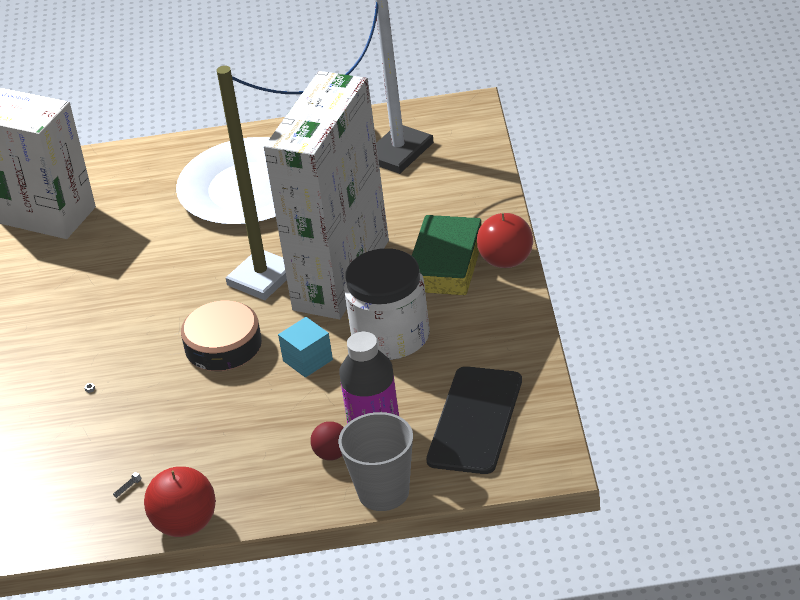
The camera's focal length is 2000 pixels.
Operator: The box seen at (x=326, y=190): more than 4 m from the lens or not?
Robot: No
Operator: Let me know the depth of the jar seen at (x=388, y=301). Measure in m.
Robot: 2.09
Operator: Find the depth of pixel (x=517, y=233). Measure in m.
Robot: 2.21
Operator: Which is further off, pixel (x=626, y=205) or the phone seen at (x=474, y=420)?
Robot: pixel (x=626, y=205)
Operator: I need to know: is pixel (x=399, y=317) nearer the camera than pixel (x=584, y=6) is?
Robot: Yes
